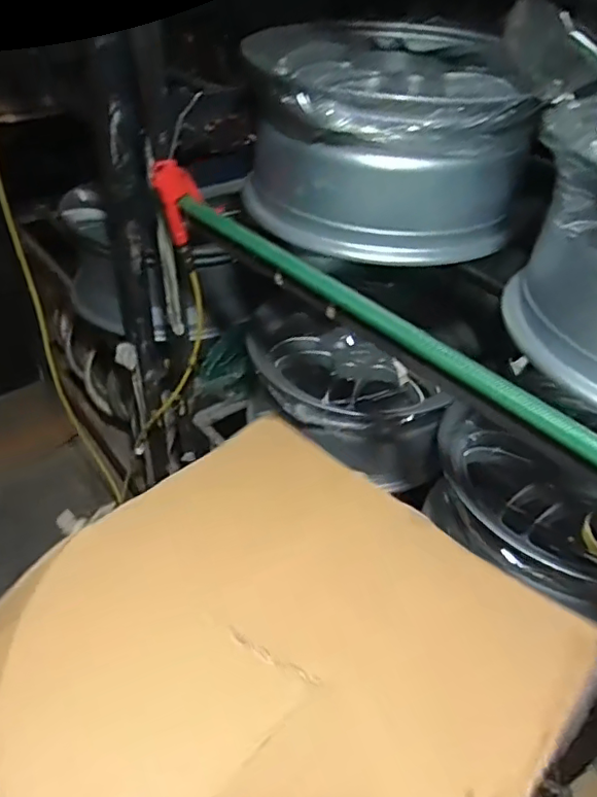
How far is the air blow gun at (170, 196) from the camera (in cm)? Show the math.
Opposite edges: (156, 160), (187, 245)
Actual size ~ 13.9 cm
Size in the image = sqrt((187 - 156)**2 + (245 - 160)**2) = 90 px
Focal length ~ 590 px
Distance from the camera = focal length * actual size / size in the image = 590 * 13.9 / 90 = 91.1 cm
